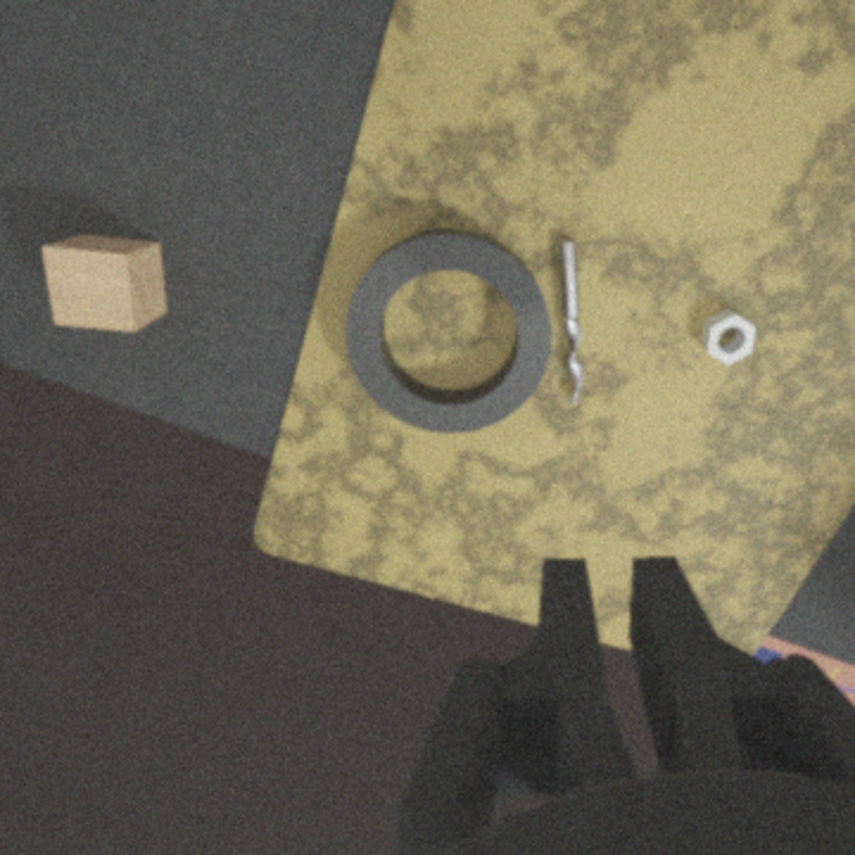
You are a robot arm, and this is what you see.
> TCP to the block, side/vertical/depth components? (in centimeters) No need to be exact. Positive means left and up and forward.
(22, 3, 21)
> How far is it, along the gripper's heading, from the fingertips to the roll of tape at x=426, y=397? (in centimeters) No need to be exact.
24
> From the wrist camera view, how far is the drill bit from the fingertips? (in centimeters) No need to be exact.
26
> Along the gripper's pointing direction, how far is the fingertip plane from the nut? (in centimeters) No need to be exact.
26
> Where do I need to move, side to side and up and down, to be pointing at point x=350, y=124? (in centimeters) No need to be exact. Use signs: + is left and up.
(10, 10)
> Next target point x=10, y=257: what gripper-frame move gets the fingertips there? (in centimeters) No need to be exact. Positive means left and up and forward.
(29, 3, 25)
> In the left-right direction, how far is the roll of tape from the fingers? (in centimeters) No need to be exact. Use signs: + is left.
7
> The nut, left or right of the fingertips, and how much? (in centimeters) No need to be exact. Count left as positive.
-11
